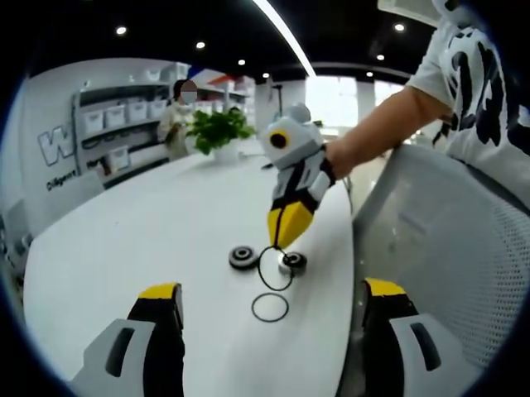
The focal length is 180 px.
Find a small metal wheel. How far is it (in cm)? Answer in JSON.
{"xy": [243, 258], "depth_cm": 24.2}
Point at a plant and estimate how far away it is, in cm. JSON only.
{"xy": [214, 130], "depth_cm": 78.3}
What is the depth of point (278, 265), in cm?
23.9
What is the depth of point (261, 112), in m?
4.44
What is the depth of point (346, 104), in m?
4.04
